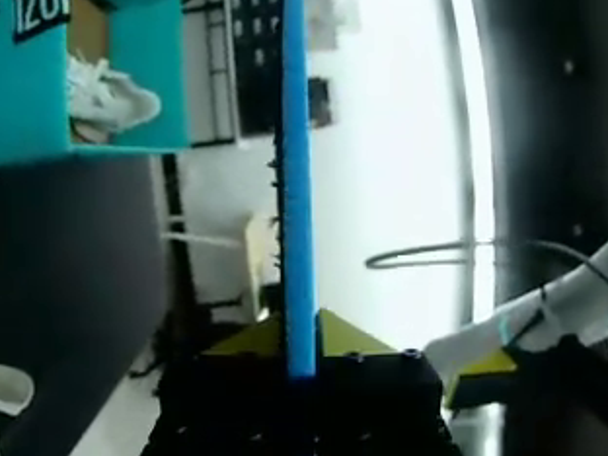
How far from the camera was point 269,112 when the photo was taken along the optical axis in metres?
2.679

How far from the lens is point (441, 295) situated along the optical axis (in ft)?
11.094

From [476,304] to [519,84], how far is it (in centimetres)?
180.1

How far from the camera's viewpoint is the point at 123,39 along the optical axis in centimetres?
63.5

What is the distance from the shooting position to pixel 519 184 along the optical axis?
2908mm

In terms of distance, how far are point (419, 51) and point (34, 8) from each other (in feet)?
10.656

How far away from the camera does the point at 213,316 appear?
2.629 meters

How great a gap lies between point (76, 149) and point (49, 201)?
23.6 centimetres

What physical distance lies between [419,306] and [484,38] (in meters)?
2.212

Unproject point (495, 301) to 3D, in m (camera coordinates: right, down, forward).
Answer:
(1.448, 0.604, 2.883)

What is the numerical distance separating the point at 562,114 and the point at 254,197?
8.431 ft

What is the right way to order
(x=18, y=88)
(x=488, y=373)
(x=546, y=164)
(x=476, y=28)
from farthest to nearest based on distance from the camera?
(x=546, y=164), (x=476, y=28), (x=18, y=88), (x=488, y=373)

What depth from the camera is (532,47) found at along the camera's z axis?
2667 mm

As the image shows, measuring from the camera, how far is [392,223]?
3233mm

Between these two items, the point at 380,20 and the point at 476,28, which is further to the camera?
the point at 380,20

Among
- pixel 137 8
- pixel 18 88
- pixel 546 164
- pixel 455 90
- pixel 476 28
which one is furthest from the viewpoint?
pixel 455 90

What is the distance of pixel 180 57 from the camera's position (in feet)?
2.116

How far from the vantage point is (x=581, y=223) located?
273.4 centimetres

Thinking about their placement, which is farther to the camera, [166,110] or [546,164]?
[546,164]

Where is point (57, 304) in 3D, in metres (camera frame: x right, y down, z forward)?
(-0.329, 0.117, 0.481)

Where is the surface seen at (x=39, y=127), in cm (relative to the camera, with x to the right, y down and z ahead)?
(-21.8, -7.4, 28.1)

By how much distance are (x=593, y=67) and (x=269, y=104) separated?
238.8 cm

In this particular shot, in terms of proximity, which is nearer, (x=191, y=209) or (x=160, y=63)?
(x=160, y=63)
